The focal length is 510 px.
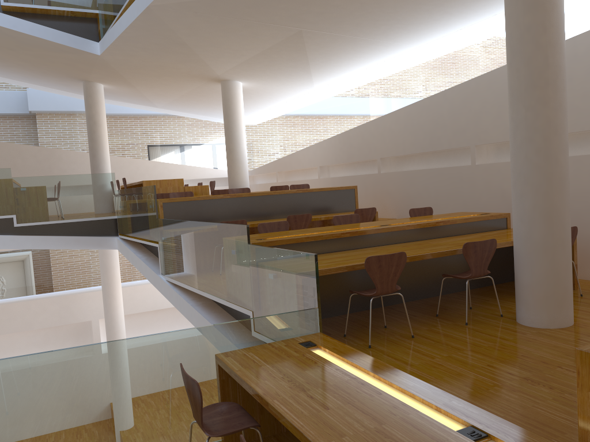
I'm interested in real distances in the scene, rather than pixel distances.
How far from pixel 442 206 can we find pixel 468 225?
2.06m

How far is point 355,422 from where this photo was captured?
218 centimetres

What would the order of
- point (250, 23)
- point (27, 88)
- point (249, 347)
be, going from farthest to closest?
point (27, 88), point (250, 23), point (249, 347)

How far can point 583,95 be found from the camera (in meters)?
5.51

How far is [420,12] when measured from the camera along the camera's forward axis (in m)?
6.36

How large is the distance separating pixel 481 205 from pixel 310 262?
4.16 meters

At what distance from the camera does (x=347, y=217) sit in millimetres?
6240

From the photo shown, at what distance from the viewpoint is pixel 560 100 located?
3.92m

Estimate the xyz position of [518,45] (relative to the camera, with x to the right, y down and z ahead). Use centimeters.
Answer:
(174, -136, 397)

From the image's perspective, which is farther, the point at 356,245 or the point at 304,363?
the point at 356,245

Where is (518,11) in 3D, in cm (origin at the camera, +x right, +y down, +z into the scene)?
(172, -162, 394)

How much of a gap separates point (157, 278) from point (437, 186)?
429 cm

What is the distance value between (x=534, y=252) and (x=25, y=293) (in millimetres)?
12292

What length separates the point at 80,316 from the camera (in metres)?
13.0

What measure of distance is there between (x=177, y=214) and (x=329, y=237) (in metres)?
2.94

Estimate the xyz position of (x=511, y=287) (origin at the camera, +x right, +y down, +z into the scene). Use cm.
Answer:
(236, 72, 555)

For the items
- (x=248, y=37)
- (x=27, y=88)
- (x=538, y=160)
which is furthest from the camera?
(x=27, y=88)

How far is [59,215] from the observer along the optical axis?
869cm

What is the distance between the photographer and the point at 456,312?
467cm

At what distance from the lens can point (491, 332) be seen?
4016 mm

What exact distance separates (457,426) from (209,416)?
138cm

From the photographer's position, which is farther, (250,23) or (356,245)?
(250,23)
